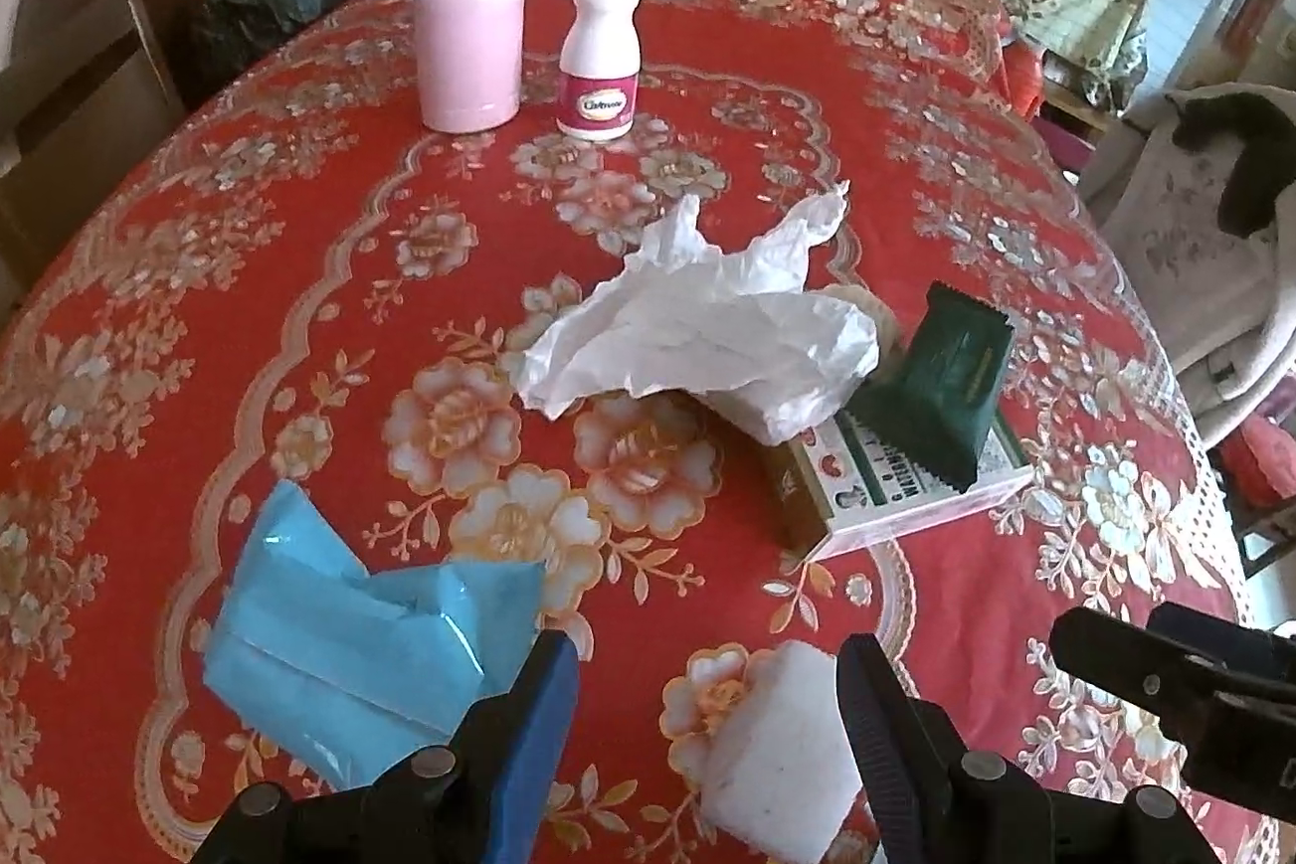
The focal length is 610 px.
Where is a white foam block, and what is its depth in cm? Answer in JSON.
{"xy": [783, 782], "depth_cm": 15.2}
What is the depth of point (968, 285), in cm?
32.6
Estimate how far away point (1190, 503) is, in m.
0.282
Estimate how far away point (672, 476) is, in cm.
22.6
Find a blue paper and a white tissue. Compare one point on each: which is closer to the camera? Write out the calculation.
Blue paper: pixel (352, 666), depth: about 15.0 cm
White tissue: pixel (727, 329), depth: about 20.1 cm
Depths: 15.0 < 20.1
Closer to the camera: blue paper
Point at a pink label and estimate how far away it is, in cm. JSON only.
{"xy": [590, 105], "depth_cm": 30.8}
